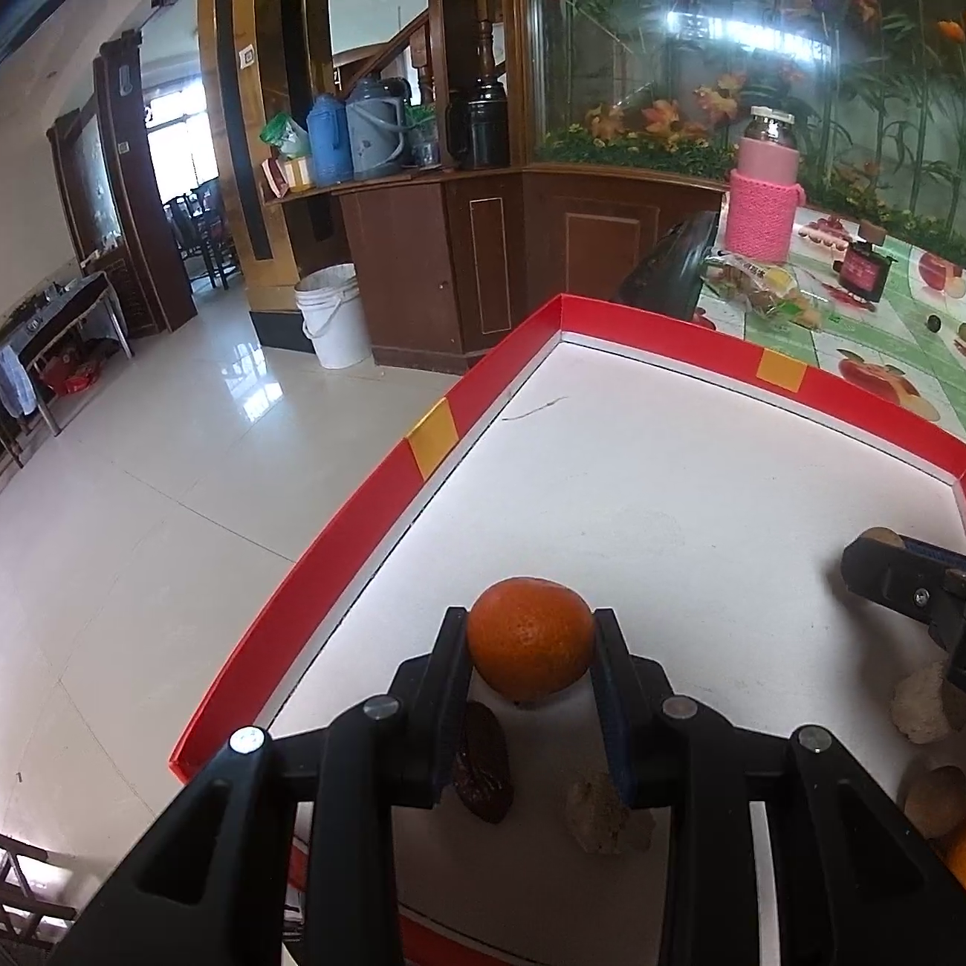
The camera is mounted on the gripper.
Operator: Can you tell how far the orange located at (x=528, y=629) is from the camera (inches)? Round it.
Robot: 4 inches.
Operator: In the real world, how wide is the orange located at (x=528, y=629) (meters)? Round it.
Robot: 0.03 meters.
